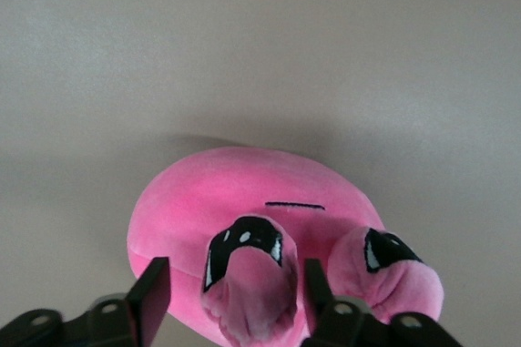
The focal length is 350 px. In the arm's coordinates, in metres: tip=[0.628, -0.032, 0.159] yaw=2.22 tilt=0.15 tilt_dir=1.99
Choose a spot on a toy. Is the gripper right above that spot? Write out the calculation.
Toy: pixel (201, 220)
Where the gripper would land: (235, 287)
Gap right in the picture ~ -0.015 m
Gap up in the picture ~ 0.020 m
Picture right, in the arm's axes = (cos(yaw), sin(yaw)) = (cos(2.22), sin(2.22)) = (-0.605, 0.797)
Picture up, in the arm's axes = (-sin(yaw), cos(yaw)) = (-0.797, -0.605)
Move = gap right * picture right + gap up * picture up = -0.015 * (-0.605, 0.797) + 0.020 * (-0.797, -0.605) = (-0.007, -0.024) m
Goal = tip + move = (0.628, -0.032) + (-0.007, -0.024) = (0.621, -0.056) m
Distance to move = sqrt((-0.007)**2 + (-0.024)**2) = 0.025 m
Lined up (within 0.02 m)? 0.025 >= 0.02, so no
